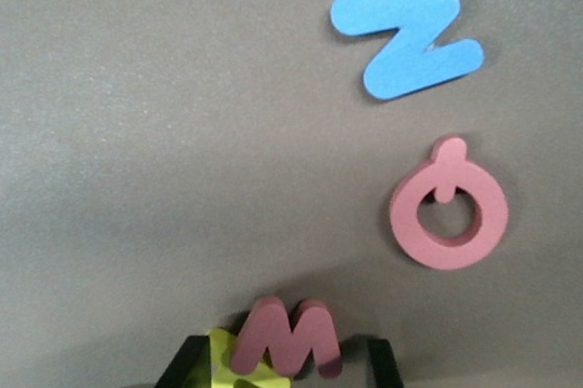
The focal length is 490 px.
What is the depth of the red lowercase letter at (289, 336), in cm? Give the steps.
Real span: about 3.1 cm
Edge pixels: (239, 334), (337, 339)
Span in pixels = sqrt((337 - 239)^2 + (339 - 334)^2) = 98 px
Distance from the camera = focal length * real span / span in pixels = 490 * 3.1 / 98 = 15.5 cm
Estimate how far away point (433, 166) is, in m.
0.136
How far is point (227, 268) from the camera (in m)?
0.158
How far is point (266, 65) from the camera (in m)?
0.141
